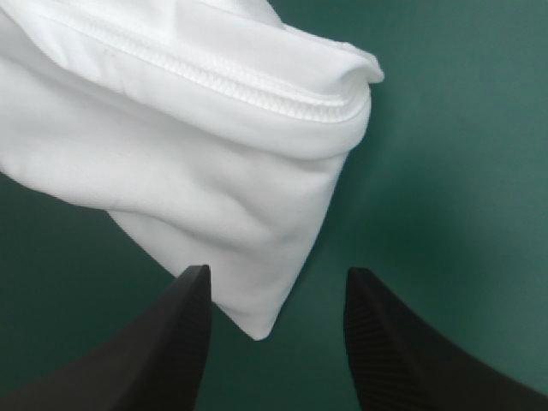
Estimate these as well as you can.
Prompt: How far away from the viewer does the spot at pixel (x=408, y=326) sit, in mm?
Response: 87 millimeters

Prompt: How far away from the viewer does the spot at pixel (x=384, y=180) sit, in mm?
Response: 192 millimeters

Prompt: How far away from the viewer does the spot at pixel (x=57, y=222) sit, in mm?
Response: 255 millimeters

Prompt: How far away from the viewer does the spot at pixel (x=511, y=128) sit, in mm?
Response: 174 millimeters

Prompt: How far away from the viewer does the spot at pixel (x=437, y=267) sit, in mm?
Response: 186 millimeters

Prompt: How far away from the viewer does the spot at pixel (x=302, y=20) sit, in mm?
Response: 200 millimeters

